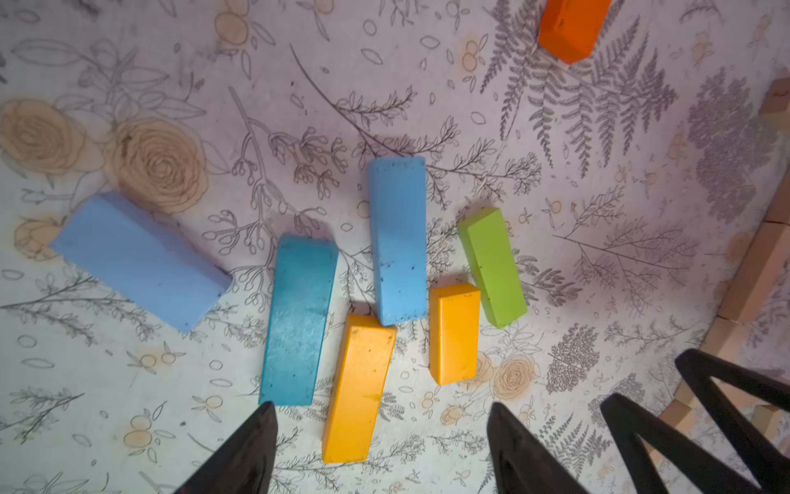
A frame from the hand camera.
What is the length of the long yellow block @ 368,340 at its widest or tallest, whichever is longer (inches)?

3.6

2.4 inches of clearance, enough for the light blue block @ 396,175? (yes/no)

Yes.

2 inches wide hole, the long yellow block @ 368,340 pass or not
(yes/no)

Yes.

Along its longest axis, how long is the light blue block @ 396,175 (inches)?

3.4

